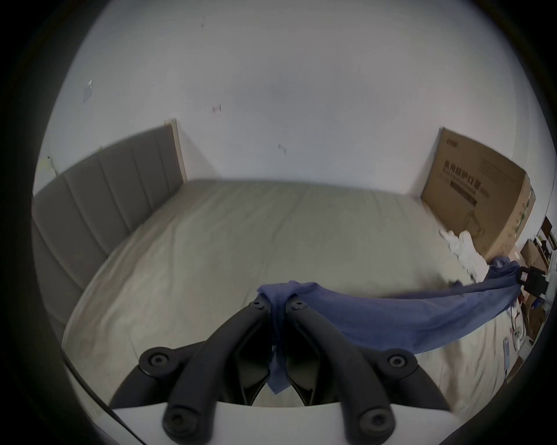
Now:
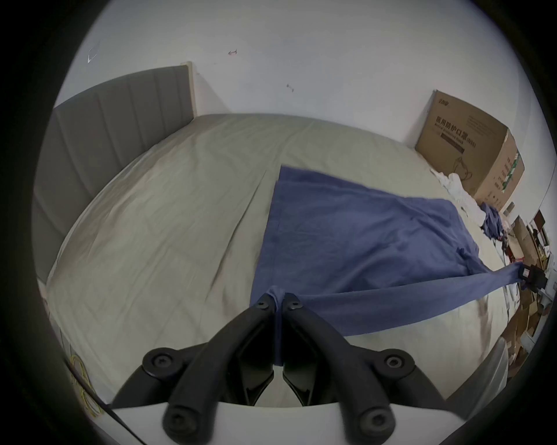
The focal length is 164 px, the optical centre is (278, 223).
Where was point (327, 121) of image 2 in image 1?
[323, 184]
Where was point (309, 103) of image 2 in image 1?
[304, 165]
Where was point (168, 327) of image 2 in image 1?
out of view
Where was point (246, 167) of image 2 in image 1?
[220, 295]
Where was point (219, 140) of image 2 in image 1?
[198, 237]
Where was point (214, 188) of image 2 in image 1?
[188, 326]
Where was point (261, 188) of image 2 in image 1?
hidden
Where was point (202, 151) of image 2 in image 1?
[179, 257]
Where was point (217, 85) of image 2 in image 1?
[204, 146]
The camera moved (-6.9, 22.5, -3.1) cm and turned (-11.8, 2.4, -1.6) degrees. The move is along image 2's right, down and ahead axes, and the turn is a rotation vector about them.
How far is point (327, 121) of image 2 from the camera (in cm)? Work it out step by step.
Match in image 1: (323, 184)
Lens distortion: too large to triangulate
Estimated depth ≈ 79.8 cm
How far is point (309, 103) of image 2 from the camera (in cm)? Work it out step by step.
Match in image 1: (304, 165)
Lens distortion: too large to triangulate
Estimated depth ≈ 76.8 cm
